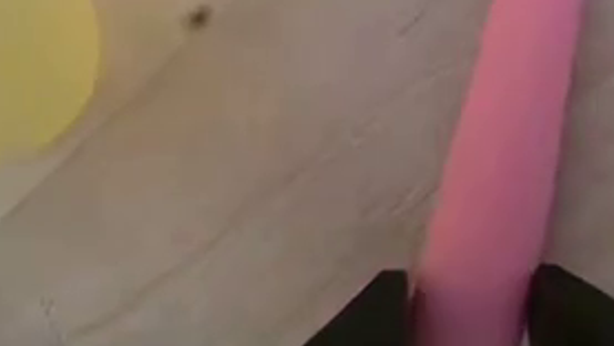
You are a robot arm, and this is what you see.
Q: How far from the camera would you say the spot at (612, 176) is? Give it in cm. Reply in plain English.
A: It's roughly 10.4 centimeters from the lens.
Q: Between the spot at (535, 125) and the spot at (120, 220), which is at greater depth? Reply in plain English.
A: The spot at (120, 220) is further away.
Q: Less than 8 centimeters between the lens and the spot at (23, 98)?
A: no
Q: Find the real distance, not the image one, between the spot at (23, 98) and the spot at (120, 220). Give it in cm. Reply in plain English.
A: Somewhere around 2.6 centimeters.
